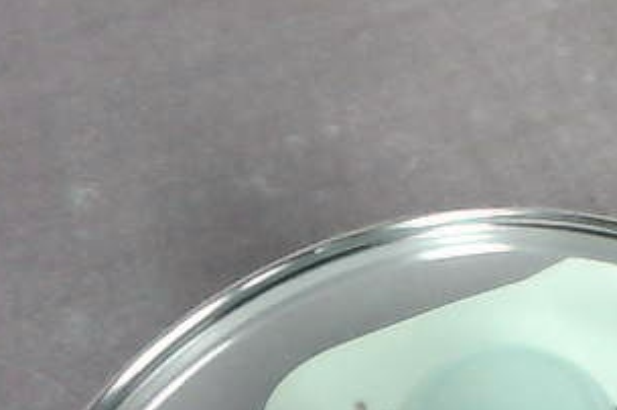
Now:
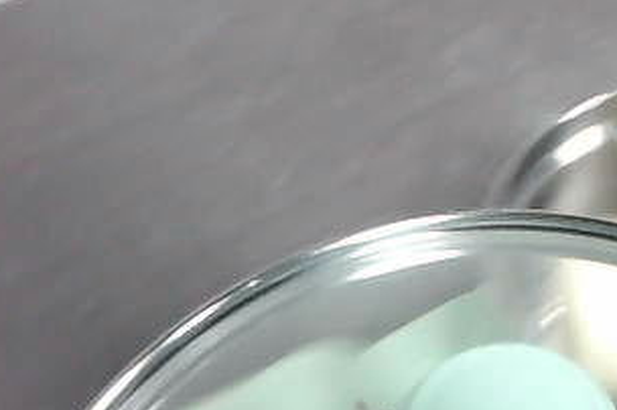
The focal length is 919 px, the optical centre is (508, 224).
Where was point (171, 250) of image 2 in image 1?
[478, 135]
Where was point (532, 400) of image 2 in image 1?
moved
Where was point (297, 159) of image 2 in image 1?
[600, 64]
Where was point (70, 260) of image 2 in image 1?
[387, 131]
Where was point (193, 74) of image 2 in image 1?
out of view
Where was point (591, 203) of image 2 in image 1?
out of view
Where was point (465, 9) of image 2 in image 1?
out of view
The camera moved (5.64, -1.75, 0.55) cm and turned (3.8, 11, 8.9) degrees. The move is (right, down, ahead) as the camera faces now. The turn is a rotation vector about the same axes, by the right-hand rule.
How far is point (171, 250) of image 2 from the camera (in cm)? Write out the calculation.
In image 1: (478, 135)
Lens distortion: small
Corrected for the turn = (478, 135) rotated by (-3.8, -11, -8.9) degrees = (290, 214)
Disparity in x = 290 − 171 = 119 px
Pixels from centre = 290 − 508 = -218 px
Depth = (focal length × move right − pixels from centre × move ahead) ÷ disparity = (919 × 5.64 − (-218) × 0.55) ÷ 119 = (5183.16 − (-119.9)) ÷ 119 = 5303.06 ÷ 119 = 44.6 cm
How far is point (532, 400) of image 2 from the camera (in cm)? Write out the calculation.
In image 1: it moved, so can't triangulate
Depth by eye ≈ 11.1 cm
